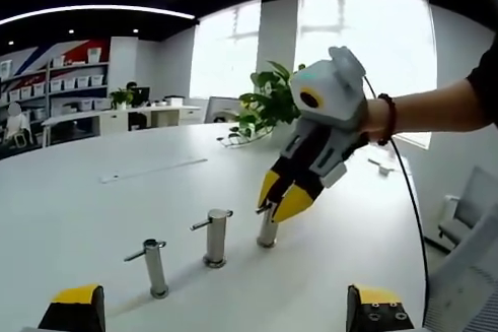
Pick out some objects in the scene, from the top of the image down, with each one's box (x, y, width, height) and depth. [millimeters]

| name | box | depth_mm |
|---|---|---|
| white storage bin | [87, 48, 14, 16] | 3435 |
| green potted plant | [229, 61, 71, 81] | 753 |
| white storage bin | [91, 74, 12, 12] | 3766 |
| white storage bin | [77, 75, 13, 13] | 3547 |
| white storage bin | [50, 79, 13, 13] | 3112 |
| black monitor | [131, 87, 19, 21] | 3232 |
| green potted plant | [110, 88, 23, 22] | 2786 |
| gray mesh chair | [205, 96, 37, 27] | 2082 |
| white desk | [43, 106, 160, 42] | 2381 |

